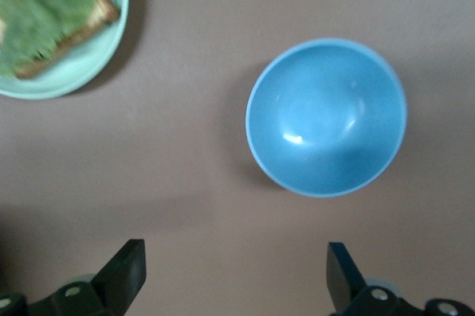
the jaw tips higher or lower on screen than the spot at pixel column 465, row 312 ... higher
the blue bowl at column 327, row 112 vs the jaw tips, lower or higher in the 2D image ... higher
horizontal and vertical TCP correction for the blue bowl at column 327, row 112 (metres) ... right by 0.082; up by 0.079
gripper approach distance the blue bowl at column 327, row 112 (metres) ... 0.155
